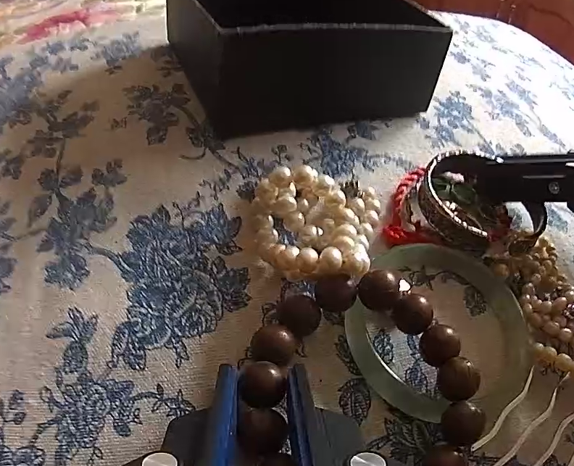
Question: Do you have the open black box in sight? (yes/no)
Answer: Yes

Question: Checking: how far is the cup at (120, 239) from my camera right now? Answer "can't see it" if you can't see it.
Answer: can't see it

